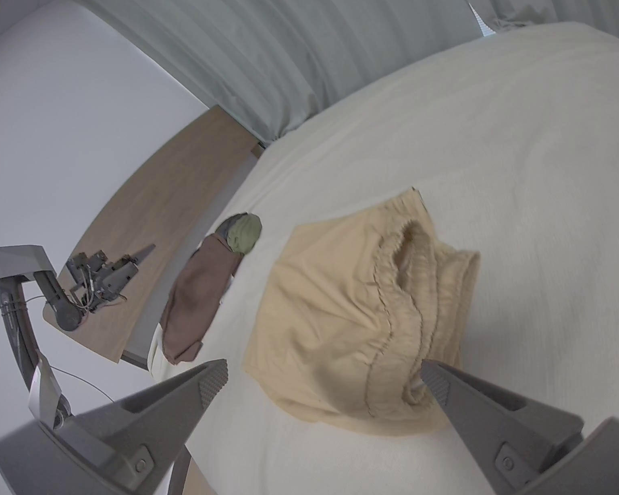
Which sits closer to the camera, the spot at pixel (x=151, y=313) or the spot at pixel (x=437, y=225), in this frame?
spot at pixel (x=437, y=225)

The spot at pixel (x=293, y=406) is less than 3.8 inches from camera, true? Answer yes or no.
no

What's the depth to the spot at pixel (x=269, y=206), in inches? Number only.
23.7

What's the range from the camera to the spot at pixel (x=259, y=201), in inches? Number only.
27.3

